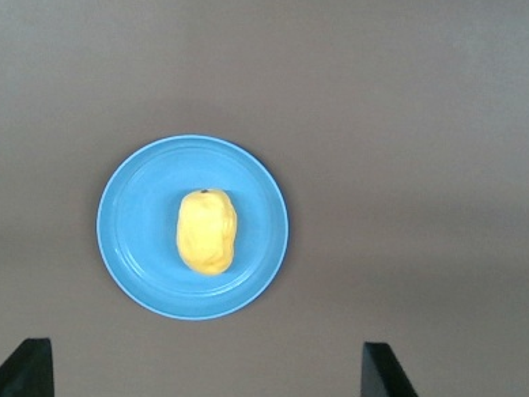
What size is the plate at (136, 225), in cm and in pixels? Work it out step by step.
Physical size ≈ 19.9 cm
Opposite edges: (97, 227), (287, 227)
Size in pixels = 287 - 97 = 190 px
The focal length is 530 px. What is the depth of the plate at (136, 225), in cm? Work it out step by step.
Distance from the camera = focal length × physical size / size in pixels = 530 × 19.9 / 190 = 55.5 cm
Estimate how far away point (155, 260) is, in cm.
56.7
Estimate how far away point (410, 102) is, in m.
0.548
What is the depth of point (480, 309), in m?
0.579
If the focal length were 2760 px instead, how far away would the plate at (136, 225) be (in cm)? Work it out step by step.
Distance from the camera = focal length × physical size / size in pixels = 2760 × 19.9 / 190 = 289.1 cm
